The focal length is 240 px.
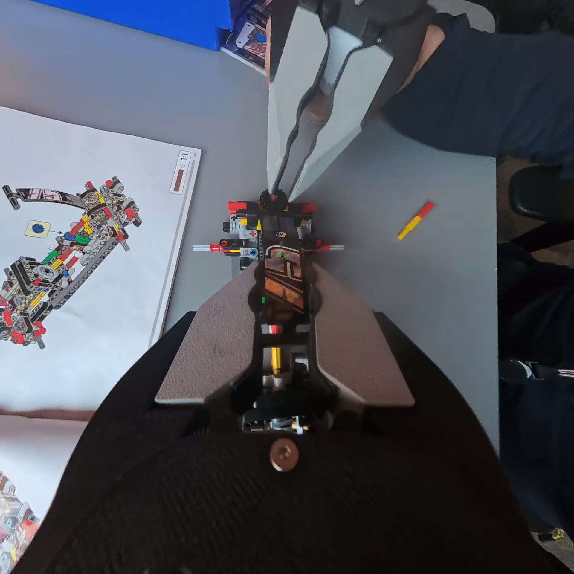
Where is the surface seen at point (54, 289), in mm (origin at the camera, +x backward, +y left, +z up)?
(-198, 191, -2)

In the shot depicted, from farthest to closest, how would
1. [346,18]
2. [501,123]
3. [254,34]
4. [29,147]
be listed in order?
[254,34] → [501,123] → [29,147] → [346,18]

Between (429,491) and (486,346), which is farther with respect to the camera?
(486,346)

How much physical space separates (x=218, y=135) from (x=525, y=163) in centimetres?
161.2

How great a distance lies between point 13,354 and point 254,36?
39.1cm

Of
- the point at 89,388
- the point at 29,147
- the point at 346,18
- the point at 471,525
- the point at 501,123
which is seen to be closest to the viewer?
the point at 471,525

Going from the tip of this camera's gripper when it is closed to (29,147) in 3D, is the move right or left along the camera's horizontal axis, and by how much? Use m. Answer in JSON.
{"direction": "left", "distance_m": 0.233}

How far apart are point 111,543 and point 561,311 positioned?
0.401 meters

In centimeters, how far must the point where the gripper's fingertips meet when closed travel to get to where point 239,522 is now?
12.4

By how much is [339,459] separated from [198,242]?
21.2 centimetres

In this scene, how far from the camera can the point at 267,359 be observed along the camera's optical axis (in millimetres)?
207

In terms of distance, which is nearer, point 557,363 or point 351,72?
point 351,72

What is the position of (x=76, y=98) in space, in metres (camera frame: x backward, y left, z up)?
(-0.235, 0.205, 0.184)

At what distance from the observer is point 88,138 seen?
227 mm

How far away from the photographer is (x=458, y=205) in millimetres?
267

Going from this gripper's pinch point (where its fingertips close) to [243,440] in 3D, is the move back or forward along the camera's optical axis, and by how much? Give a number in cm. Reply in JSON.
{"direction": "back", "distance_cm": 10.0}

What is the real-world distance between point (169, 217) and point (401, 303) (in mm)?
237

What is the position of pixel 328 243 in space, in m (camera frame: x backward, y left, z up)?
(-0.240, -0.042, 0.044)

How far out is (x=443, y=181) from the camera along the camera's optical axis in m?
0.271

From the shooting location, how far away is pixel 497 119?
0.796 ft

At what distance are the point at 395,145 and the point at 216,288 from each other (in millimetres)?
253

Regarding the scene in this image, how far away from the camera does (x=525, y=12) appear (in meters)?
0.565

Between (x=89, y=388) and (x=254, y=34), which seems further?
(x=254, y=34)

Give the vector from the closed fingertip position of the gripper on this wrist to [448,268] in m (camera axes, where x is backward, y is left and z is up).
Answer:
(-0.099, -0.169, 0.004)

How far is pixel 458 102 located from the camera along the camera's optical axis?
0.238 metres

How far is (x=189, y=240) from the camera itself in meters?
0.223

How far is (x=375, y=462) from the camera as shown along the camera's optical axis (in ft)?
0.160
